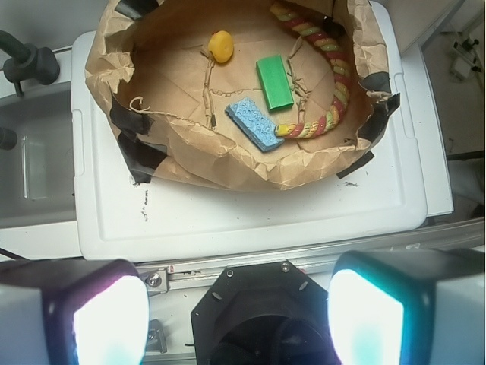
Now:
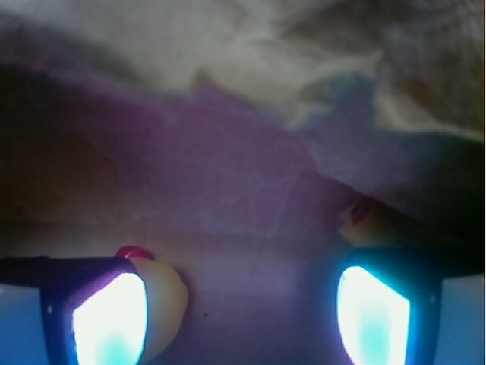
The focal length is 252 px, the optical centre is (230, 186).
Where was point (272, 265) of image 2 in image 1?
[257, 33]
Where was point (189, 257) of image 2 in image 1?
[233, 35]
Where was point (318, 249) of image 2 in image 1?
[270, 25]
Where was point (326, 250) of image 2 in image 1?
[272, 25]
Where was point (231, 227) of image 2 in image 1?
[243, 23]
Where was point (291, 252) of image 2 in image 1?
[262, 28]
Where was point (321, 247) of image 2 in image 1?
[271, 25]
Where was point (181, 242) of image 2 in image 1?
[230, 31]
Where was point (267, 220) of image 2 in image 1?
[253, 19]
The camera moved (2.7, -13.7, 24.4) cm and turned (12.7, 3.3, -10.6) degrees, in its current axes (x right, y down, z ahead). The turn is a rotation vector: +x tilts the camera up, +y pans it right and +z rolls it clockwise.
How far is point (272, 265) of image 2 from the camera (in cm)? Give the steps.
In image 1: (257, 33)
Lens distortion: small
With the camera's turn undone = (257, 33) rotated by (-12.7, -3.3, 10.6) degrees = (261, 107)
Parallax in y = 107 - 265 = -158 px
Pixels from centre = 107 - 186 = -79 px
Depth = (focal length · move down - pixels from centre · move ahead) / parallax = (252 · (-13.7) - (-79) · 24.4) / (-158) = (-3452.4 - (-1927.6)) / (-158) = -1524.8 / (-158) = 9.7 cm
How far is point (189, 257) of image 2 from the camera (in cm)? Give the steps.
In image 1: (233, 35)
Lens distortion: small
With the camera's turn undone = (233, 35) rotated by (-12.7, -3.3, 10.6) degrees = (239, 104)
Parallax in y = 104 - 257 = -153 px
Pixels from centre = 104 - 186 = -82 px
Depth = (focal length · move down - pixels from centre · move ahead) / parallax = (252 · (-13.7) - (-82) · 24.4) / (-153) = (-3452.4 - (-2000.8)) / (-153) = -1451.6 / (-153) = 9.5 cm
